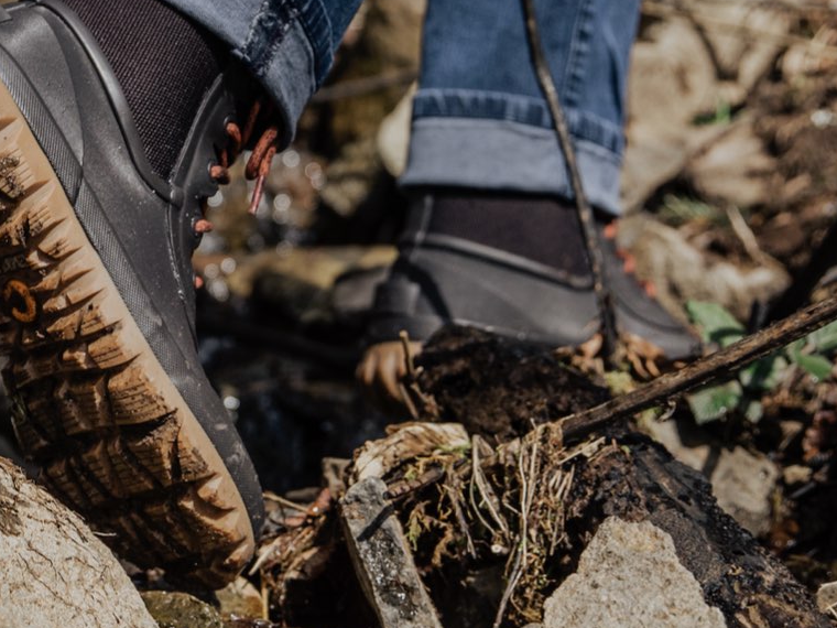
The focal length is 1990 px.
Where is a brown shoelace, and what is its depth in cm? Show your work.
Position in the image: (250, 165)
Opposite edges: (195, 287), (263, 103)
Size in the image = sqrt((263 - 195)^2 + (287 - 103)^2) = 196 px
Real size ≈ 9.7 cm
Distance from the camera = focal length * real size / size in the image = 1990 * 9.7 / 196 = 98.5 cm
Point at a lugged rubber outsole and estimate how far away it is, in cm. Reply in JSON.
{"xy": [52, 316], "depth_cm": 90.5}
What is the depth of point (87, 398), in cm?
91.6
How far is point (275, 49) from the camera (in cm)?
93.6
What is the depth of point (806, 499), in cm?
105.7
